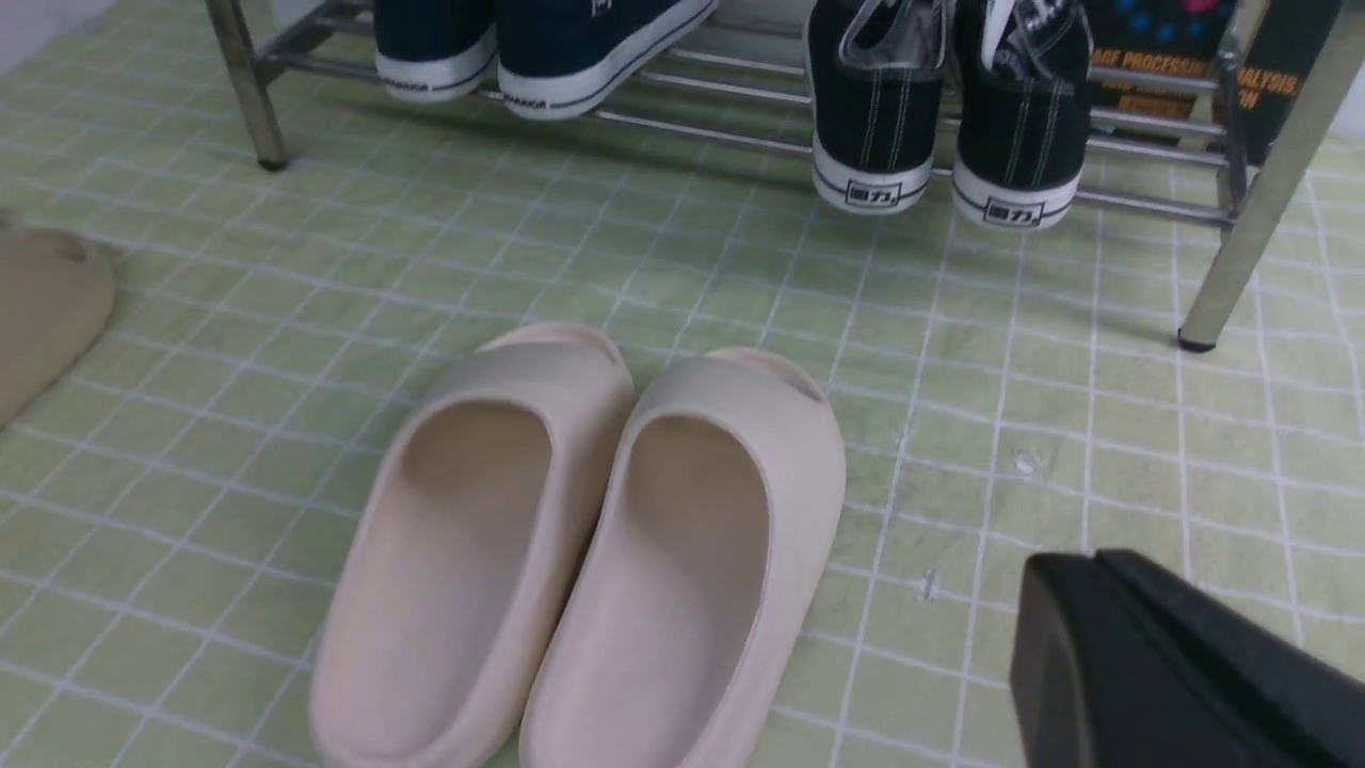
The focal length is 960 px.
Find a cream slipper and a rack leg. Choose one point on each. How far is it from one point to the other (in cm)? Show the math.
Cream slipper: at (491, 483), depth ≈ 47.4 cm
Rack leg: at (262, 115), depth ≈ 73.0 cm
Offset in the image plane ≈ 33.6 cm
Depth offset = 73.0 - 47.4 = 25.6 cm
Total distance = √(offset in the image plane² + depth offset²) = √(33.6² + 25.6²) = 42.2 cm
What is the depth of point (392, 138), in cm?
76.8
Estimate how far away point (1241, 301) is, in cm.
61.4
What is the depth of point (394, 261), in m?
0.658
